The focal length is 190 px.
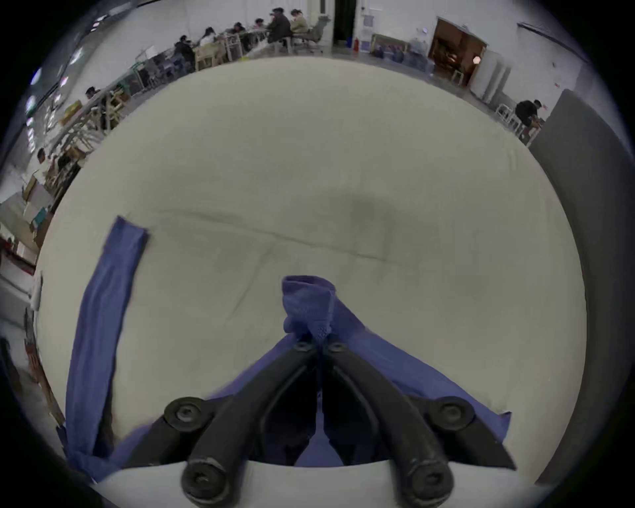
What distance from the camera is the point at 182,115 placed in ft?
0.761

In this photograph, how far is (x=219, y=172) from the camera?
233mm

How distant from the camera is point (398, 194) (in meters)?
0.266

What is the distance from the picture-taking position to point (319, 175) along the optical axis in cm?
25.1

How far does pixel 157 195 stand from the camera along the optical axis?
222mm

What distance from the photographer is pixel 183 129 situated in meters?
0.225

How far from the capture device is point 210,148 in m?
0.229

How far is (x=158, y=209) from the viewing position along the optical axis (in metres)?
0.224

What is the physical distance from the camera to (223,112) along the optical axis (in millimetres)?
228
